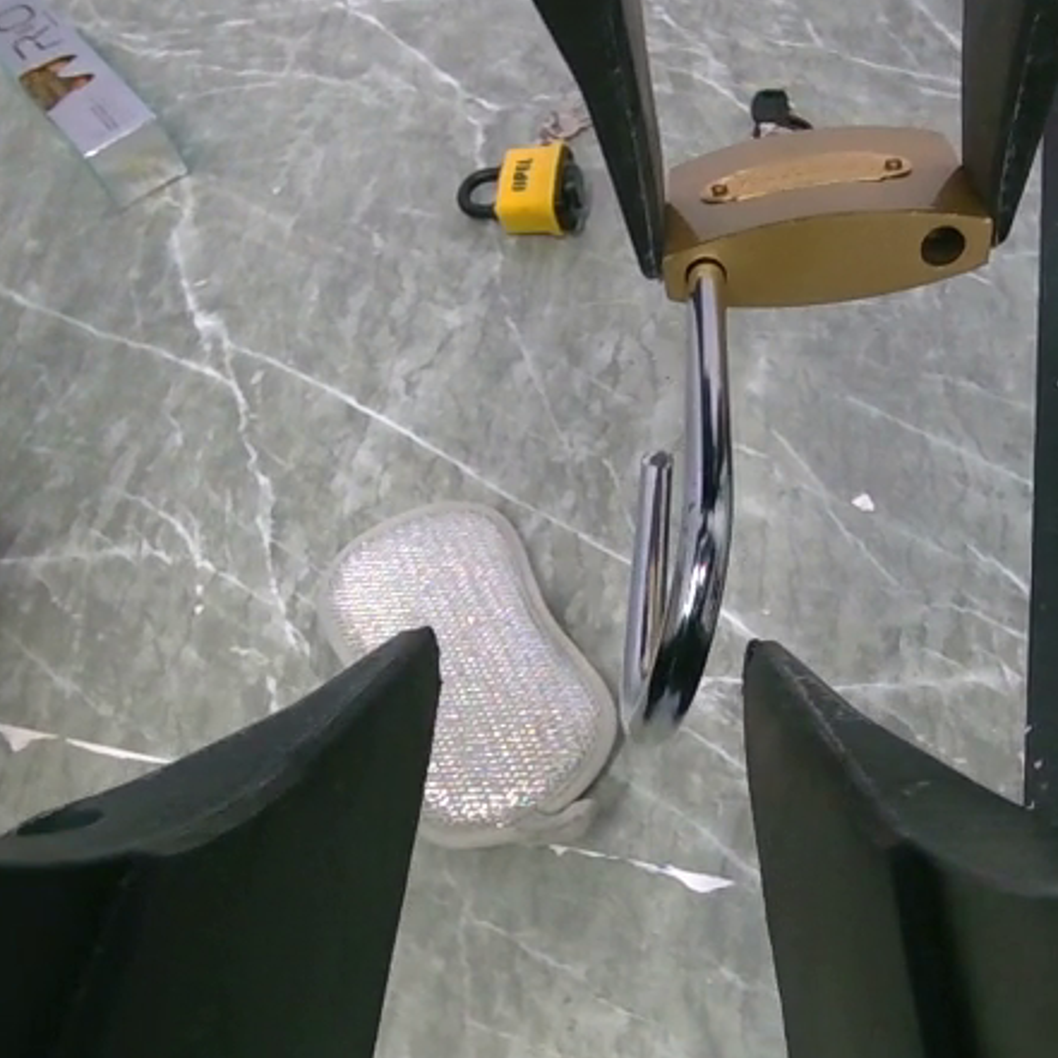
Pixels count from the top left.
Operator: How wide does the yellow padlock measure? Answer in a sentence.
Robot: It's about 4.6 cm across.
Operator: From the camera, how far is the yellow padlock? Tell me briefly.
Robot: Looks like 49.2 cm.
